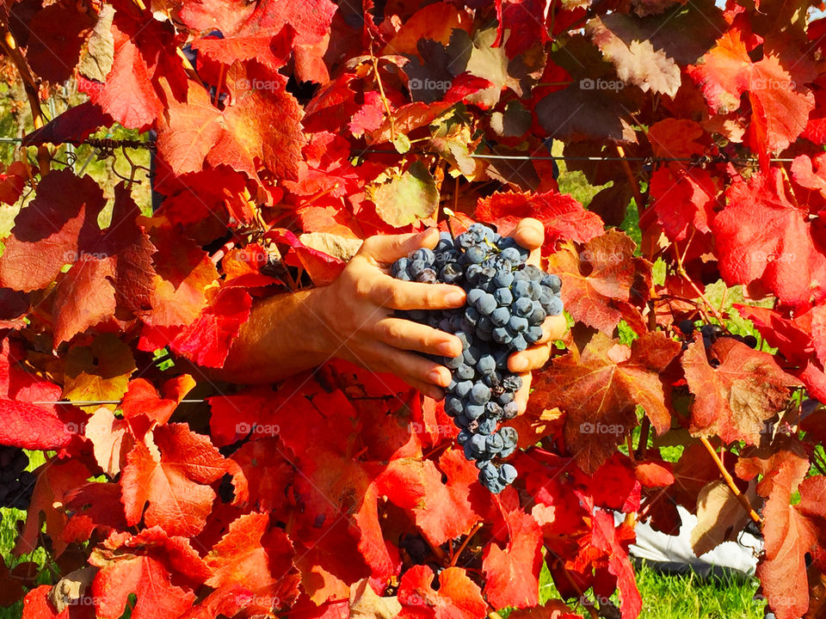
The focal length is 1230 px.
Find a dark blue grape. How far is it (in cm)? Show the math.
Location: (484, 334)
Opposite edges: (477, 223), (495, 492)
Apparent span = sqrt((495 - 477)^2 + (492 - 223)^2) = 270 px
Physical span ≈ 19.3 cm
Distance from the camera = focal length * physical span / apparent span = 1230 * 19.3 / 270 = 87.9 cm
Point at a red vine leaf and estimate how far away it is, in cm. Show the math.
Location: (609, 392)
Opposite edges: (566, 444), (664, 337)
Apparent span = sqrt((664 - 566)^2 + (444 - 337)^2) = 145 px
Physical span ≈ 11.8 cm
Distance from the camera = focal length * physical span / apparent span = 1230 * 11.8 / 145 = 100.1 cm
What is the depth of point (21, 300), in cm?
103.5
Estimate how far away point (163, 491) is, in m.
0.953
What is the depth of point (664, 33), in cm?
99.4
